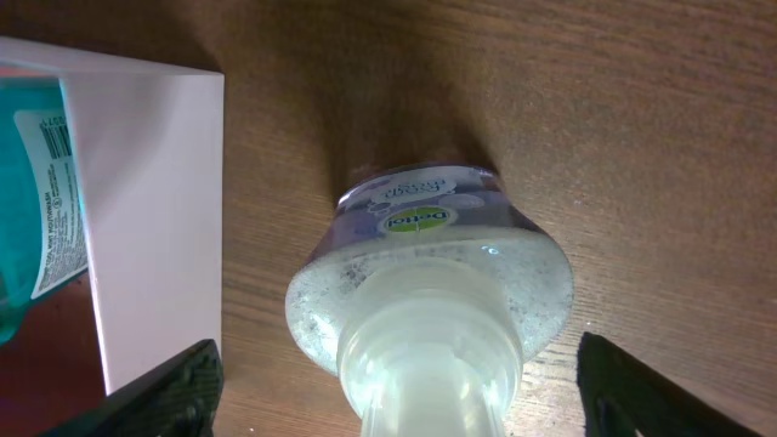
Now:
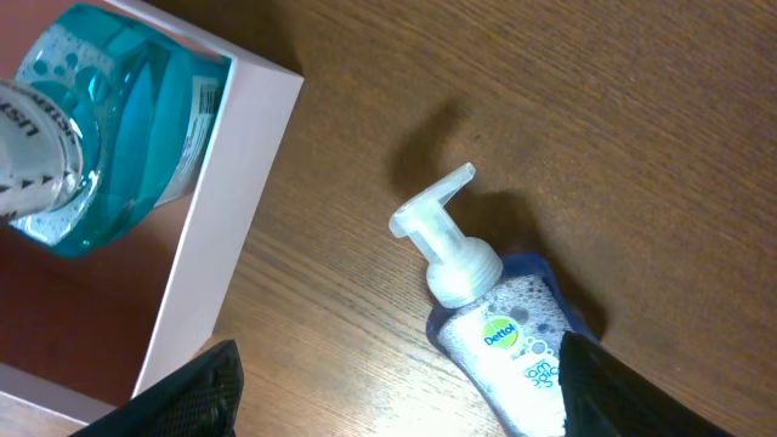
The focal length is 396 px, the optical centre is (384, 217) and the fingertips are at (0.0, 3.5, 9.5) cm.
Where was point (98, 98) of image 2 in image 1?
out of view
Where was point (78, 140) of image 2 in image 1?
out of view
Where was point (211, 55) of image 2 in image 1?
[35, 77]
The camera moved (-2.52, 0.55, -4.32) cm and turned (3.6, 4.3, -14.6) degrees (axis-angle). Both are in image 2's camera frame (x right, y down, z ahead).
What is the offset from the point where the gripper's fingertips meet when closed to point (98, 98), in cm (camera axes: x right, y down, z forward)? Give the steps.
Match in image 1: out of view, so can't triangulate
Estimated depth ~ 10.7 cm
Right of the camera = (x - centre x) * depth / focal length = (98 - 384) * 10.7 / 396 = -7.7 cm
Down from the camera = (y - centre y) * depth / focal length = (98 - 217) * 10.7 / 396 = -3.2 cm
Offset = (right, down, depth) - fingertips = (-7.7, -3.2, 10.7) - (0.0, 3.5, 9.5) = (-7.7, -6.7, 1.2) cm
Is that point where the fingertips would close? no
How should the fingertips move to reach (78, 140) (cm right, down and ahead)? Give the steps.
Match in image 1: out of view, so can't triangulate
Estimated depth ~ 10.1 cm
Right of the camera = (x - centre x) * depth / focal length = (78 - 384) * 10.1 / 396 = -7.8 cm
Down from the camera = (y - centre y) * depth / focal length = (140 - 217) * 10.1 / 396 = -2.0 cm
Offset = (right, down, depth) - fingertips = (-7.8, -2.0, 10.1) - (0.0, 3.5, 9.5) = (-7.8, -5.5, 0.6) cm
Is that point where the fingertips would close? no
